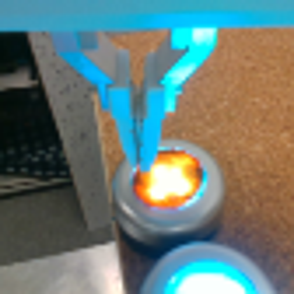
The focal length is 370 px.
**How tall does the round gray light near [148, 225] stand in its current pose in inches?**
1.5 inches

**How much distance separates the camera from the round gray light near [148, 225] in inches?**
7.9 inches

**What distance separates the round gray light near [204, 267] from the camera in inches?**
6.9 inches

